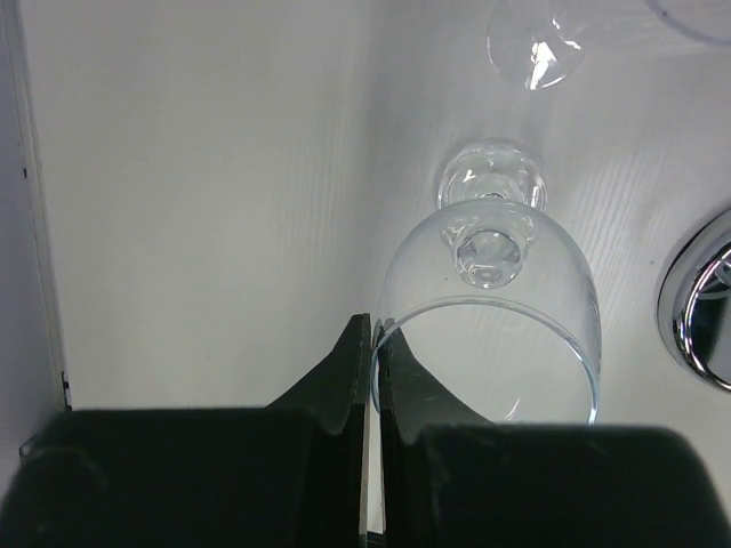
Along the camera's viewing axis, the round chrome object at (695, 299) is 28.8 centimetres out.
